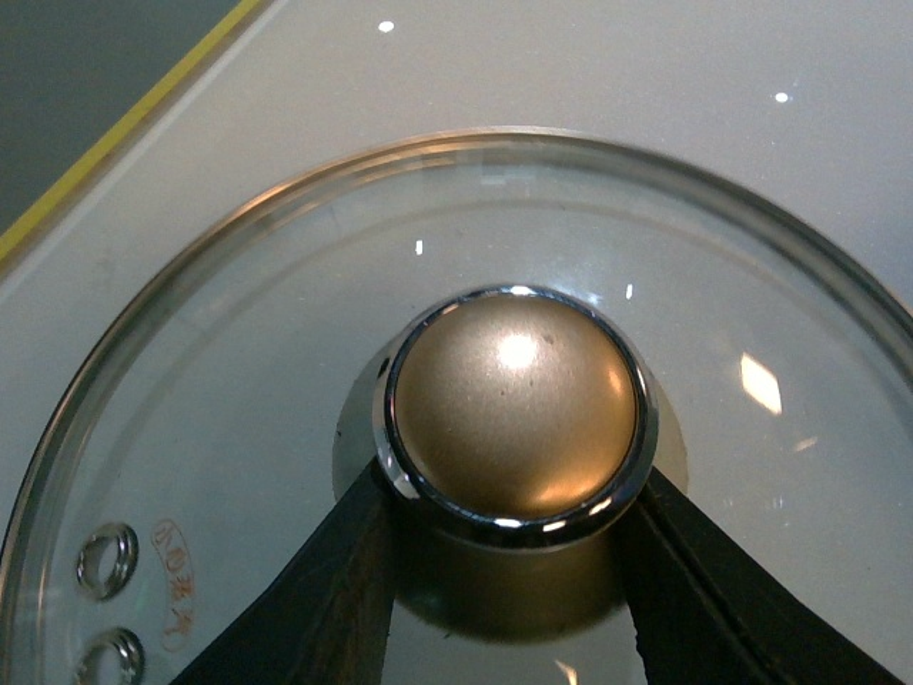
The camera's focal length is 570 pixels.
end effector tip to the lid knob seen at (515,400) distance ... 2.2 cm.
